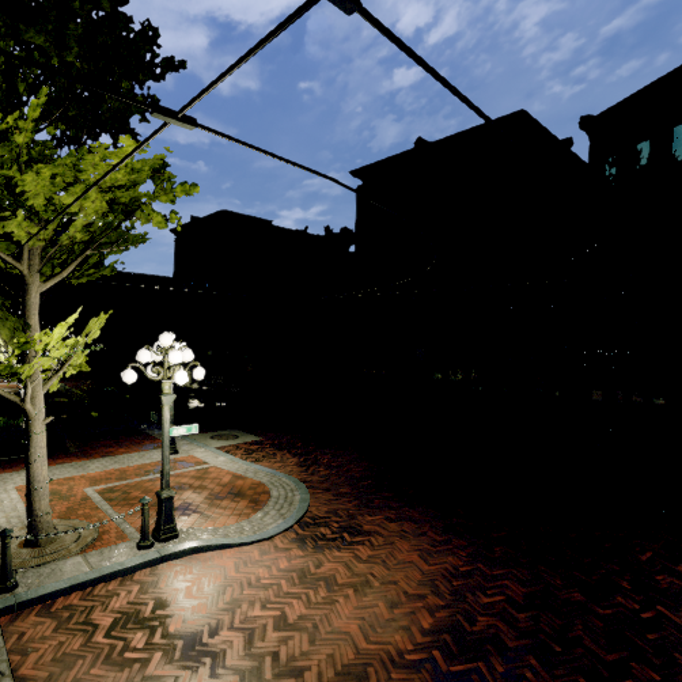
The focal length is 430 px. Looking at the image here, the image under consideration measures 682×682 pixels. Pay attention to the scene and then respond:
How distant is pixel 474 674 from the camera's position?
4898mm

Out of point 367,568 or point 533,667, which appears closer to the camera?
point 533,667

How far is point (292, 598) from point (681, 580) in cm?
639

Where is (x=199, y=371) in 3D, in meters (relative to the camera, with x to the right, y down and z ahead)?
(-2.64, 0.58, 7.91)

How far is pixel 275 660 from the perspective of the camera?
493cm

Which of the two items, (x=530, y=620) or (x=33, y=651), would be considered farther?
(x=530, y=620)

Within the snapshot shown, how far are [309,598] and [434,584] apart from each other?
6.58ft

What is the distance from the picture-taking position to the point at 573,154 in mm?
27267

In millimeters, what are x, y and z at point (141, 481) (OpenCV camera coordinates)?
(-4994, 3533, 10500)

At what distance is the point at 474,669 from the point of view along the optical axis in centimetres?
499

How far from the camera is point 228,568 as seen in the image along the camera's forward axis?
22.6ft

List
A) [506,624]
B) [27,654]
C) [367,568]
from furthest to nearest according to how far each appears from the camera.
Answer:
[367,568] > [506,624] > [27,654]

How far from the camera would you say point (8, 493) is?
9323 mm

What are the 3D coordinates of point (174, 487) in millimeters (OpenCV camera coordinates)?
(-4042, 3548, 10180)

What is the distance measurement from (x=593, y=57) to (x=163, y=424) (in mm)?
99389

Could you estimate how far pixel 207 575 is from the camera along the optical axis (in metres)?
6.67

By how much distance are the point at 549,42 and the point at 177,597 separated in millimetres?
103949

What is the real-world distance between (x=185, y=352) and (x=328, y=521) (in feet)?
14.9

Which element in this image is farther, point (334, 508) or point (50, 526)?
point (334, 508)

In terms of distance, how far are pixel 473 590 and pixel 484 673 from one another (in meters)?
1.75

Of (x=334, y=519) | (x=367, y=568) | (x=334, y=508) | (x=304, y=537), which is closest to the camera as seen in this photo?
(x=367, y=568)

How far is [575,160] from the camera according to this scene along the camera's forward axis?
27.9 m

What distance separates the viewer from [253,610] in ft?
19.2
